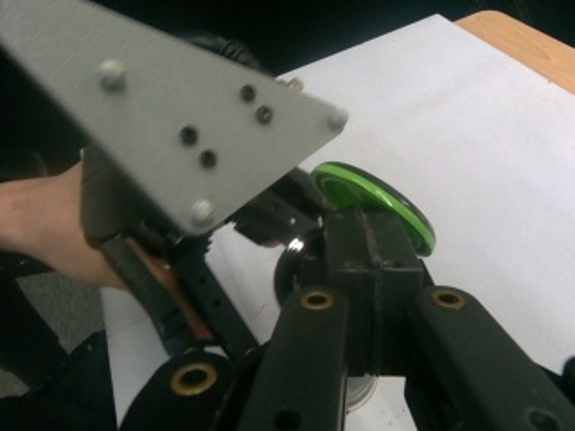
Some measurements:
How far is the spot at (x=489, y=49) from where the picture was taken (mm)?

Its depth is about 454 mm.

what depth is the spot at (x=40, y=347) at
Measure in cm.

About 48 cm from the camera.

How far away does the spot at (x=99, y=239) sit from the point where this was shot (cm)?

I'd estimate 14 cm.

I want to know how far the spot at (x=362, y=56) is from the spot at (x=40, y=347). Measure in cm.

~53 cm

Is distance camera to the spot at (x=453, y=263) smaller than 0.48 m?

yes

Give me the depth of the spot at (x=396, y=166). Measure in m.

Estimated at 0.37 m.

